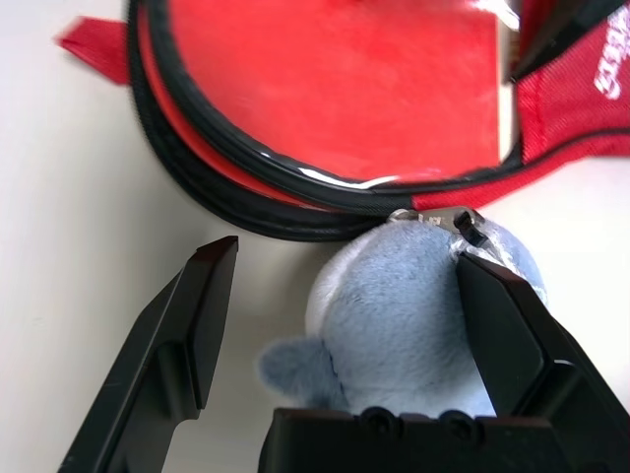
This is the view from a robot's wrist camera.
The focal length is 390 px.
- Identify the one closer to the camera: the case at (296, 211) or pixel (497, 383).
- Pixel (497, 383)
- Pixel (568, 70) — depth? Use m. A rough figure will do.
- 0.19 m
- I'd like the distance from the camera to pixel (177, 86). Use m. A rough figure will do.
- 0.15 m
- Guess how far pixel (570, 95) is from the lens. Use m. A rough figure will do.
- 0.19 m
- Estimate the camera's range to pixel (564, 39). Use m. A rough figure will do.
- 0.17 m
